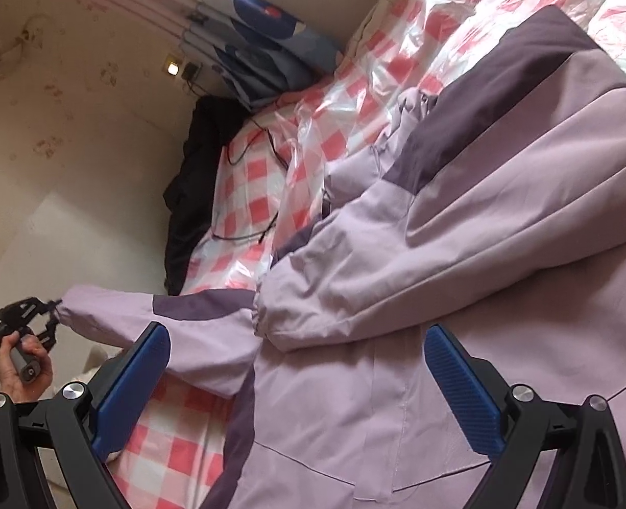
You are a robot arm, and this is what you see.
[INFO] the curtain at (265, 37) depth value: 29.7 inches.
